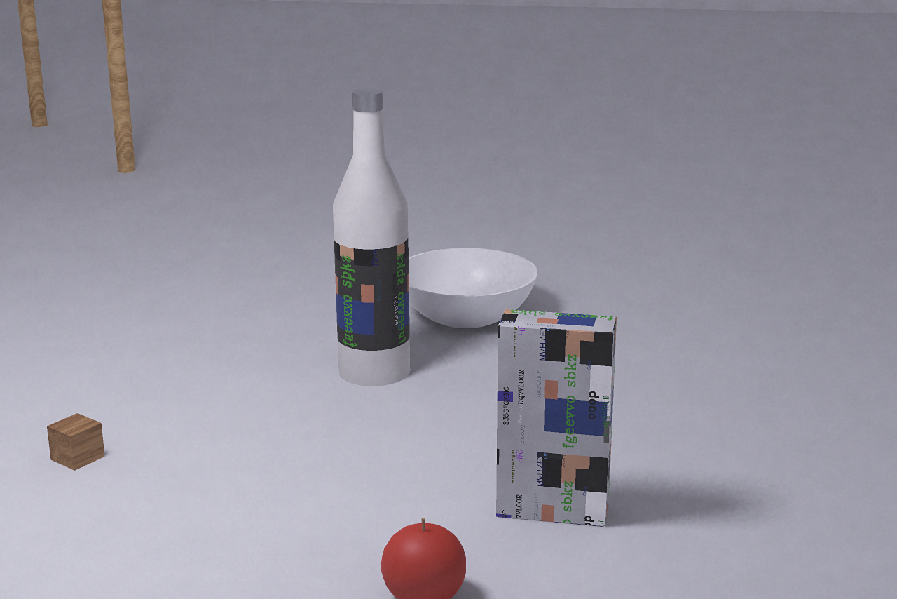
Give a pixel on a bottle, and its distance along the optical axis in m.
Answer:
(371, 257), 1.370 m

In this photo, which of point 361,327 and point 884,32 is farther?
point 884,32

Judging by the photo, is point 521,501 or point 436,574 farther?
point 521,501

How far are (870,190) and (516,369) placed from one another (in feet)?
3.773

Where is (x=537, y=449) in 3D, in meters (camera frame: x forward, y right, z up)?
(1.138, 0.074, -0.125)

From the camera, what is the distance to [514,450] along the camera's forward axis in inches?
44.98

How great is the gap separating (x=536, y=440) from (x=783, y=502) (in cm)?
23.3

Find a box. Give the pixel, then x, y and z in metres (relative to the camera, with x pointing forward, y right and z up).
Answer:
[554, 416], at (1.124, 0.087, -0.096)

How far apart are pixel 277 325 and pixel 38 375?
274mm

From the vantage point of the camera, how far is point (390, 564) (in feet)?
3.352

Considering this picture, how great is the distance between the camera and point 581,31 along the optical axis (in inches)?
132.59

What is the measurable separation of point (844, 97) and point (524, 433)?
176.8 cm

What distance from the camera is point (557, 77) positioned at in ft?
9.392

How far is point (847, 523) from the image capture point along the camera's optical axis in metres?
1.157

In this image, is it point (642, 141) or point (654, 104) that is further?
point (654, 104)

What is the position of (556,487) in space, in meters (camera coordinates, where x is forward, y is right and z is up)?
(1.147, 0.090, -0.157)

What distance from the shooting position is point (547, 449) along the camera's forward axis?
113.6cm

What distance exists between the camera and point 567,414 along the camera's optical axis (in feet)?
3.679

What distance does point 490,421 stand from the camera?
4.405 feet
